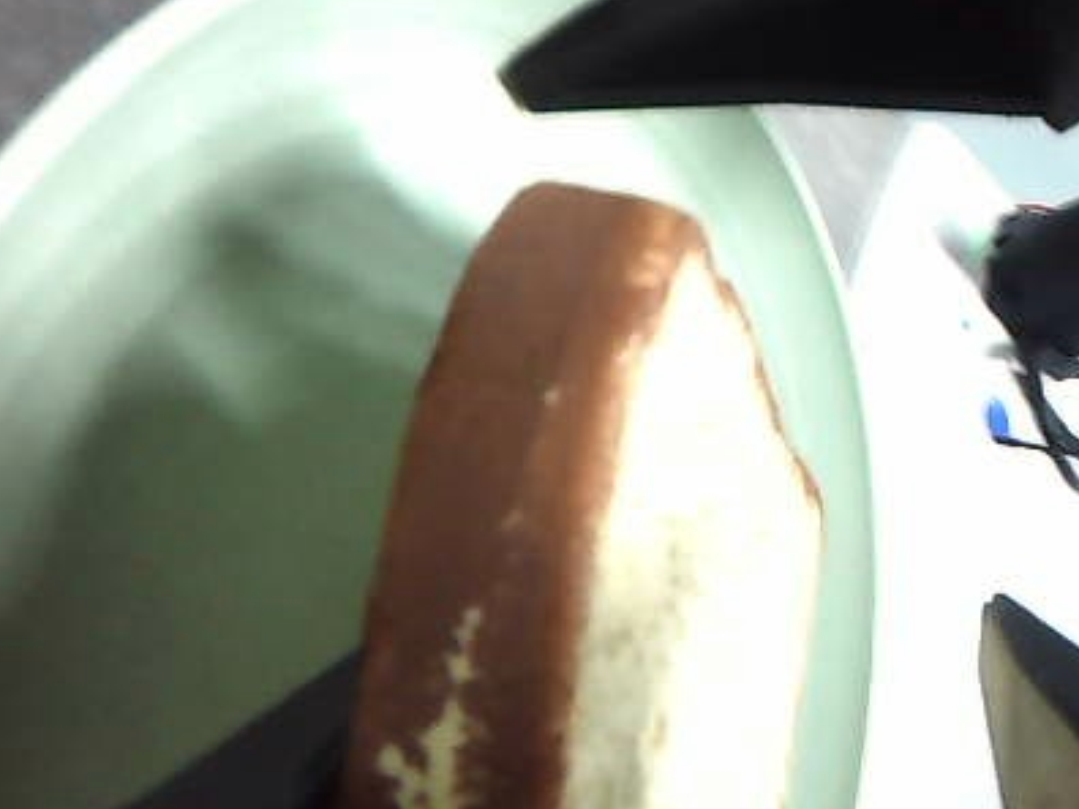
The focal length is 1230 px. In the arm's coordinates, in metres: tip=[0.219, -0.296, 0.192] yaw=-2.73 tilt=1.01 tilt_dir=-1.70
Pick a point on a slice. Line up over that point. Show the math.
Slice: at (671, 663)
Spot straight below the gripper: (728, 633)
Offset right in the image ≈ -0.019 m
Offset up in the image ≈ -0.008 m
Image right, in the arm's axes = (cos(yaw), sin(yaw)) = (cos(-2.73), sin(-2.73)) = (-0.916, -0.400)
Image up, in the arm's axes = (-sin(yaw), cos(yaw)) = (0.400, -0.916)
Move = offset right · image right + offset up · image up = -0.019 · (-0.916, -0.400) + (-0.008) · (0.400, -0.916) = (0.014, 0.015) m
Goal = tip + move = (0.219, -0.296) + (0.014, 0.015) = (0.233, -0.281) m
Length of the move = √(0.014² + 0.015²) = 0.021 m
Lined up before moving (within 0.02 m)? 0.021 ≥ 0.02, so no
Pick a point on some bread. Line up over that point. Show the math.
Bread: at (587, 606)
Spot straight below the gripper: (728, 633)
Offset right in the image ≈ -0.032 m
Offset up in the image ≈ -0.007 m, ignoring height (the point only appears above the landing spot because of the viewpoint)
Image right, in the arm's axes = (cos(yaw), sin(yaw)) = (cos(-2.73), sin(-2.73)) = (-0.916, -0.400)
Image up, in the arm's axes = (-sin(yaw), cos(yaw)) = (0.400, -0.916)
Move = offset right · image right + offset up · image up = -0.032 · (-0.916, -0.400) + (-0.007) · (0.400, -0.916) = (0.027, 0.019) m
Goal = tip + move = (0.219, -0.296) + (0.027, 0.019) = (0.246, -0.277) m
Length of the move = √(0.027² + 0.019²) = 0.033 m
Lined up before moving (within 0.02 m)? 0.033 ≥ 0.02, so no
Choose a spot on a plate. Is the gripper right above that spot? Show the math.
Plate: at (151, 363)
Spot straight below the gripper: (728, 633)
Offset right in the image ≈ -0.049 m
Offset up in the image ≈ 0.031 m
Image right, in the arm's axes = (cos(yaw), sin(yaw)) = (cos(-2.73), sin(-2.73)) = (-0.916, -0.400)
Image up, in the arm's axes = (-sin(yaw), cos(yaw)) = (0.400, -0.916)
Move = offset right · image right + offset up · image up = -0.049 · (-0.916, -0.400) + 0.031 · (0.400, -0.916) = (0.057, -0.009) m
Goal = tip + move = (0.219, -0.296) + (0.057, -0.009) = (0.276, -0.305) m
Length of the move = √(0.057² + (-0.009)²) = 0.058 m
Lined up (within 0.02 m)? 0.058 ≥ 0.02, so no
